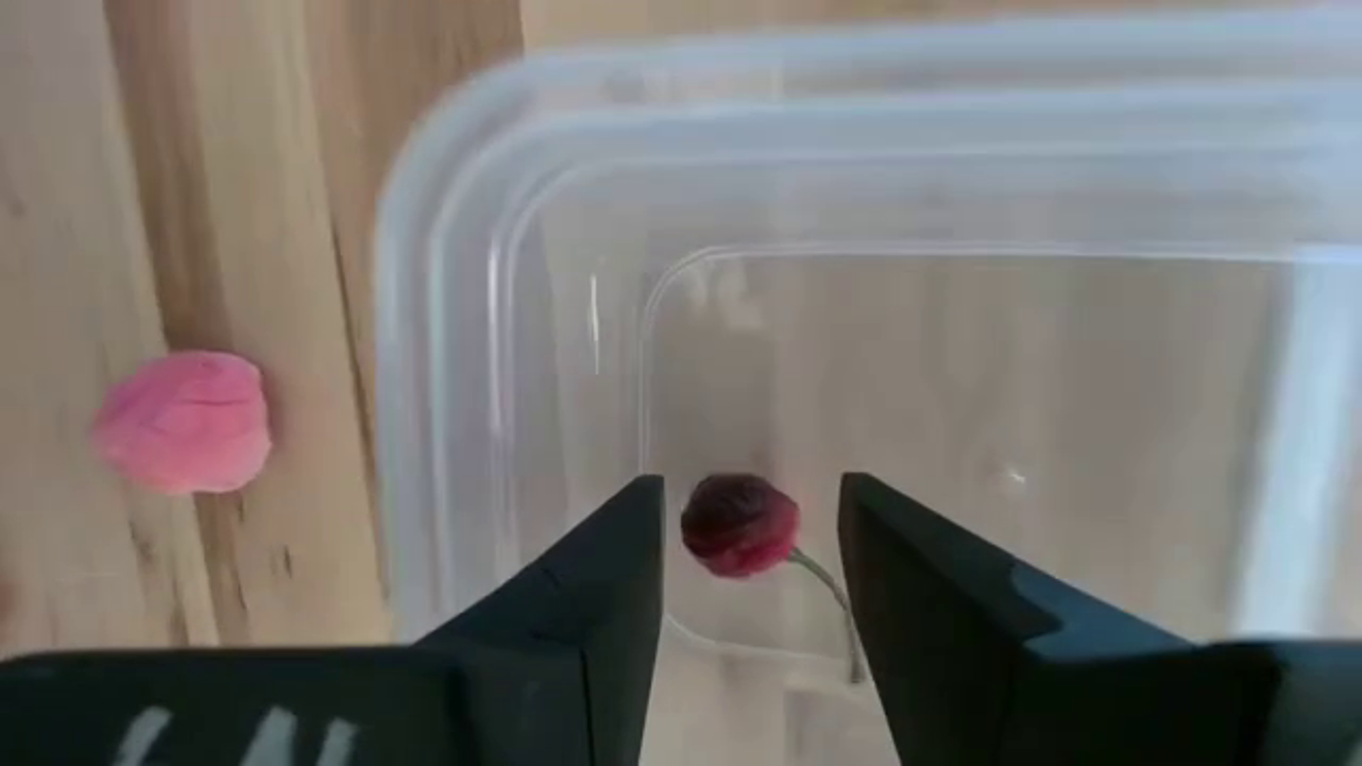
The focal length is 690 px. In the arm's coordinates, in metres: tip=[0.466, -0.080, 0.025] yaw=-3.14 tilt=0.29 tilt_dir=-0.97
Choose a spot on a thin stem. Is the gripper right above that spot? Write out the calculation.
Thin stem: at (801, 560)
Going straight down, the gripper lands at: (760, 482)
Error right in the image ≈ 0.007 m
Error up in the image ≈ -0.017 m
Image right, in the arm's axes = (cos(yaw), sin(yaw)) = (cos(-3.14), sin(-3.14)) = (-1.000, -0.002)
Image up, in the arm's axes = (-sin(yaw), cos(yaw)) = (0.002, -1.000)
Move = error right × image right + error up × image up = 0.007 × (-1.000, -0.002) + (-0.017) × (0.002, -1.000) = (-0.007, 0.017) m
Target = tip + move = (0.466, -0.080) + (-0.007, 0.017) = (0.459, -0.063) m
Distance to move = √((-0.007)² + 0.017²) = 0.018 m
Lined up (within 0.02 m)? 0.018 < 0.02, so yes
